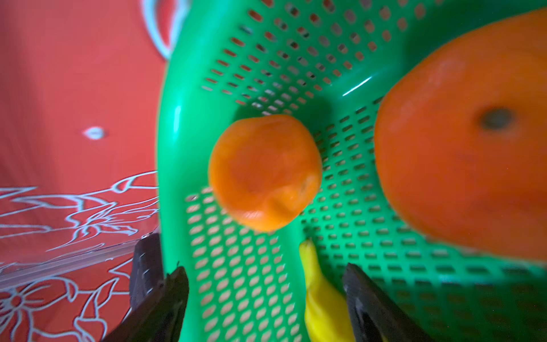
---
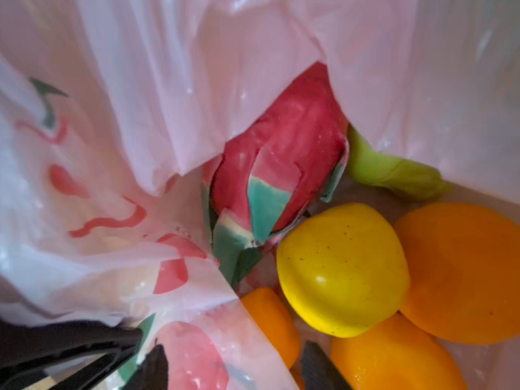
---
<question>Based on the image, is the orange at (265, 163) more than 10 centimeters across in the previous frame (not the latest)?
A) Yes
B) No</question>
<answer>B) No</answer>
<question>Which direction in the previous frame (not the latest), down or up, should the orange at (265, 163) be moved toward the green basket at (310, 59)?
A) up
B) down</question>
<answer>A) up</answer>
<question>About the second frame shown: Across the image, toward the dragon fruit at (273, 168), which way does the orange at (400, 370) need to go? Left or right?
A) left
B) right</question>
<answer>A) left</answer>
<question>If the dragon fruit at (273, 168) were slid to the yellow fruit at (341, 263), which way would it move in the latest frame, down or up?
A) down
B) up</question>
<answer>A) down</answer>
